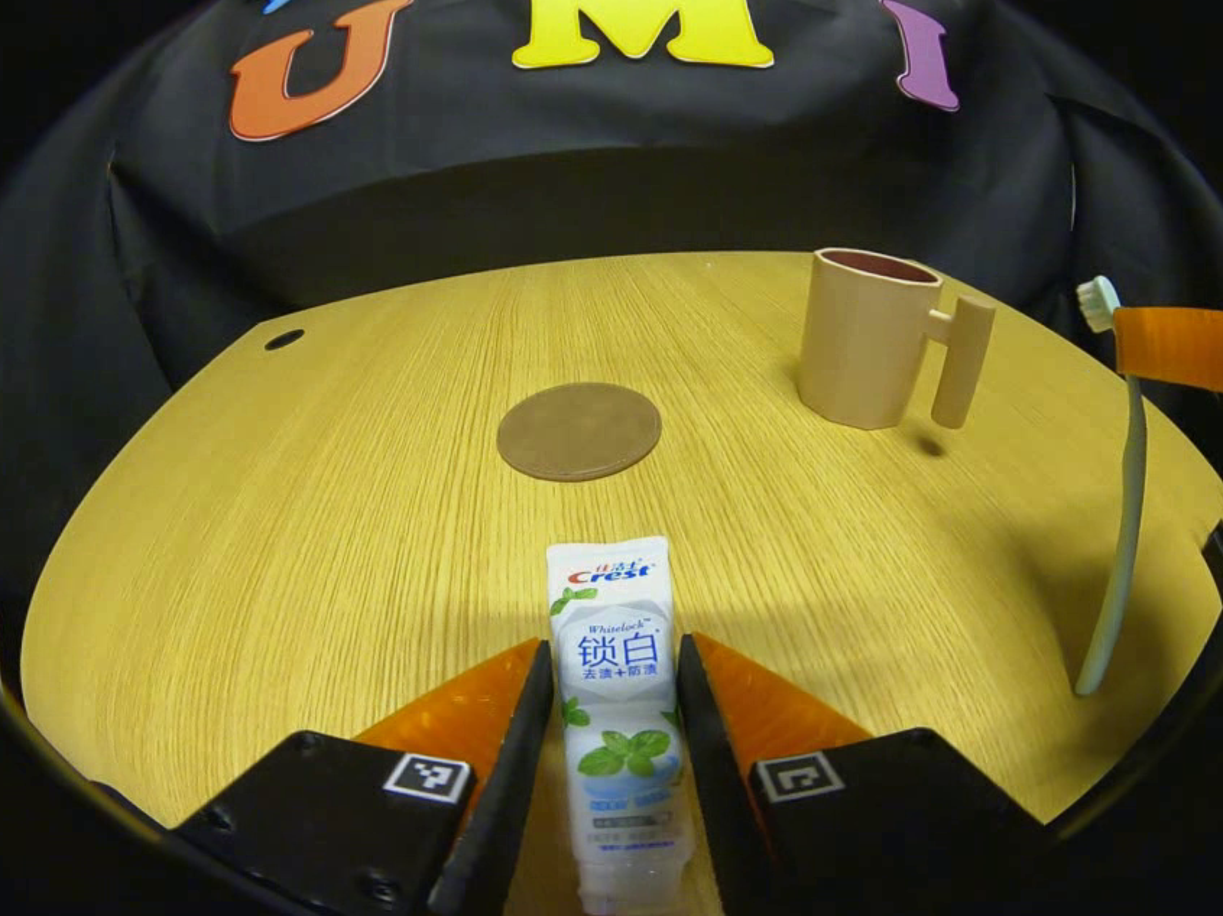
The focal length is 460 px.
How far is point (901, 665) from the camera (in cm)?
13.2
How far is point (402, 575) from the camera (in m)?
0.172
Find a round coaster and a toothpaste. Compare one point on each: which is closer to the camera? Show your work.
Round coaster: pixel (578, 431), depth ~ 24.6 cm
Toothpaste: pixel (623, 705), depth ~ 11.3 cm
Comparison: 11.3 < 24.6
Closer: toothpaste
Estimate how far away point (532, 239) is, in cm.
50.6
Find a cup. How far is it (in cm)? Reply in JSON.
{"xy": [875, 318], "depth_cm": 19.1}
